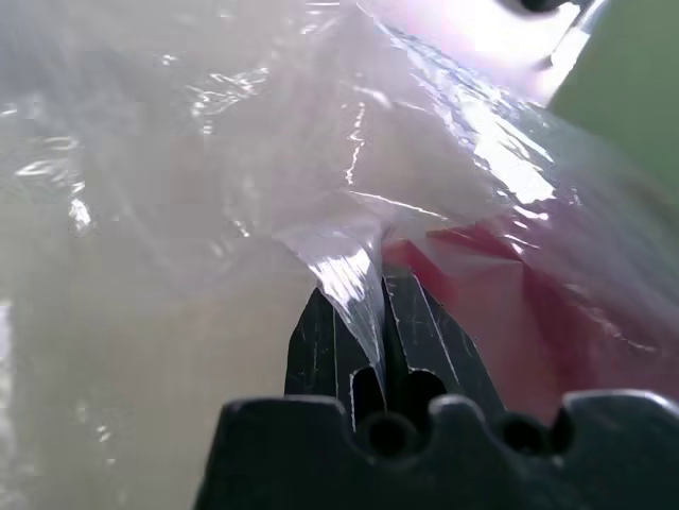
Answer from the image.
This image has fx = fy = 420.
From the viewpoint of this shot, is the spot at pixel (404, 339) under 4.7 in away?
yes
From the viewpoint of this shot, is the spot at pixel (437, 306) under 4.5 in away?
yes
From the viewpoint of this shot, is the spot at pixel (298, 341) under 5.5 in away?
yes
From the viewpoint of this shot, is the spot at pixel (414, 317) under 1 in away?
no
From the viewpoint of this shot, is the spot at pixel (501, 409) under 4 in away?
yes
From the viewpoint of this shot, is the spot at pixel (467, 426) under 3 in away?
yes
